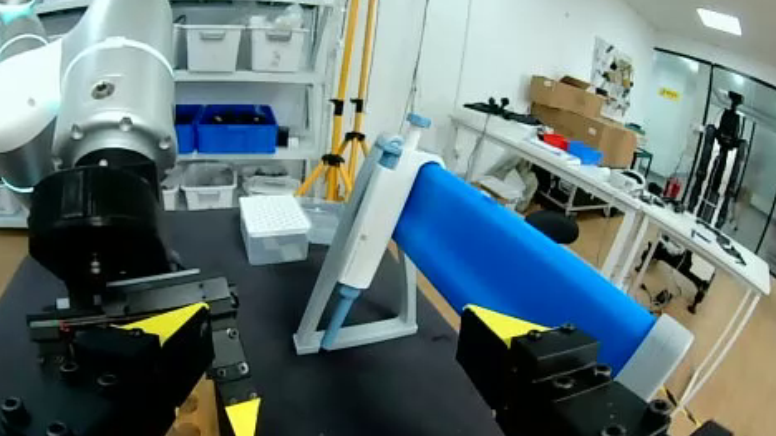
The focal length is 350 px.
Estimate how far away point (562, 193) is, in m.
2.700
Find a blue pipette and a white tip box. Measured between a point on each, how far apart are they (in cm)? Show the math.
Blue pipette: pixel (375, 224), depth ≈ 26.2 cm
White tip box: pixel (277, 227), depth ≈ 55.4 cm
Difference across the image ≈ 13.1 cm
Depth difference = 55.4 - 26.2 = 29.2 cm
Distance = sqrt(difference across the image^2 + depth difference^2) = sqrt(13.1^2 + 29.2^2) = 32.0 cm
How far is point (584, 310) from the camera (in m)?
0.123
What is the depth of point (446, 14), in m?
2.396
